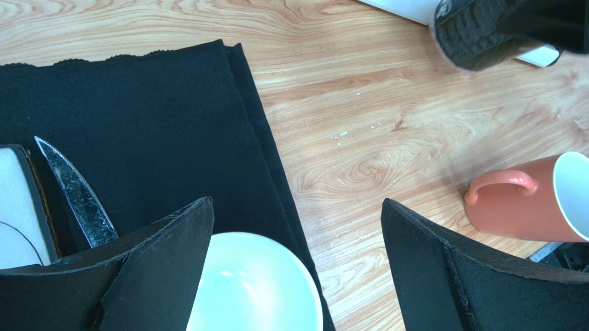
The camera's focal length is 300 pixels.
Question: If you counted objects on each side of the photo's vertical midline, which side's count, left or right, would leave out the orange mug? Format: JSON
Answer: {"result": "left"}

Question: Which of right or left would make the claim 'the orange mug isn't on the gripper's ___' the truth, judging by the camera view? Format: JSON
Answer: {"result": "left"}

